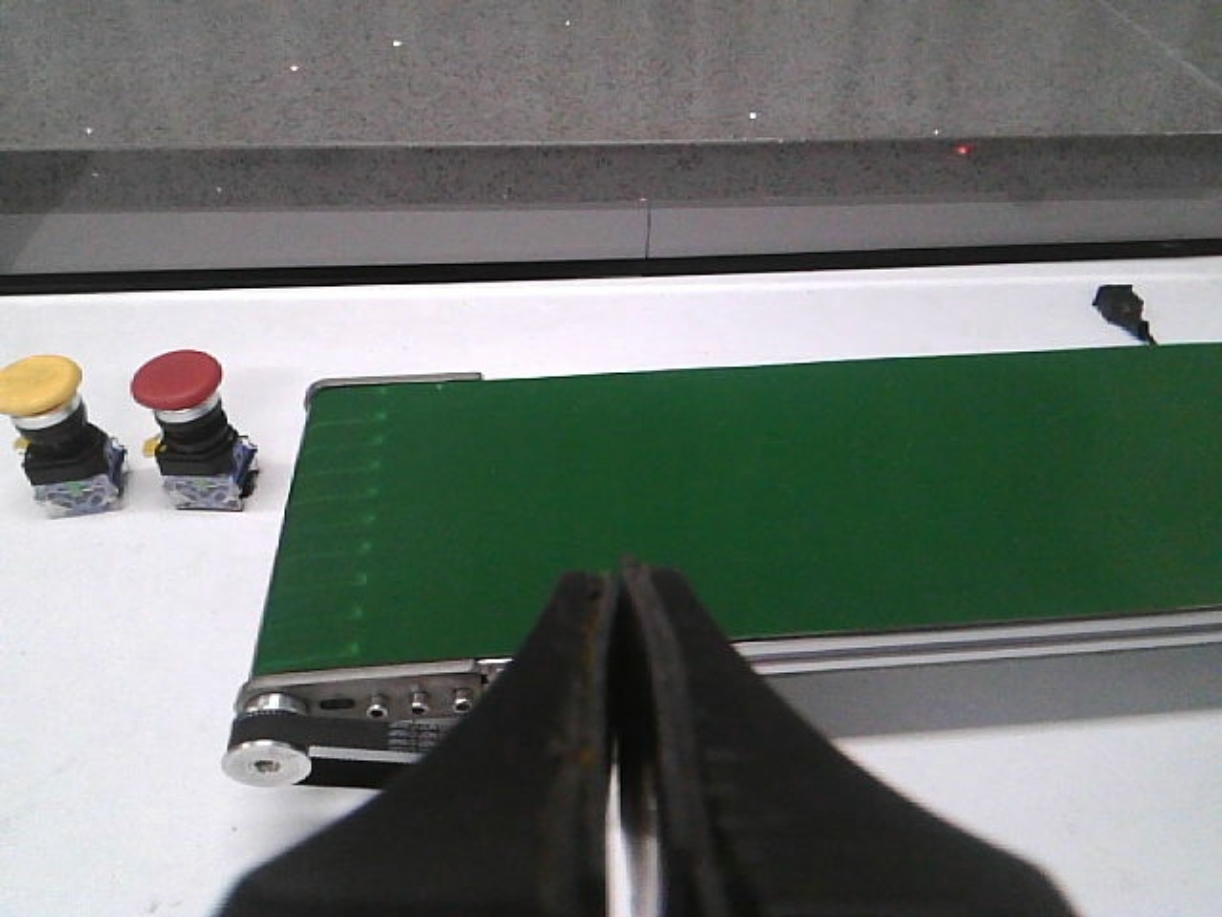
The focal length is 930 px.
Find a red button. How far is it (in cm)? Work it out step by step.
Pixel: (176, 381)
Endpoints: (132, 380), (220, 380)
Apparent size = 220 − 132 = 88 px
Physical size ≈ 3.8 cm
Distance from the camera = focal length × physical size / apparent size = 930 × 3.8 / 88 = 40.2 cm
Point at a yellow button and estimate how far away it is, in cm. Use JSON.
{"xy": [41, 383], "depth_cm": 41.8}
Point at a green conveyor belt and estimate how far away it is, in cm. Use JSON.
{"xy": [923, 491], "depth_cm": 38.4}
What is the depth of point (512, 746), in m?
0.08
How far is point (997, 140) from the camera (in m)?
0.56
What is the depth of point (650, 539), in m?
0.36
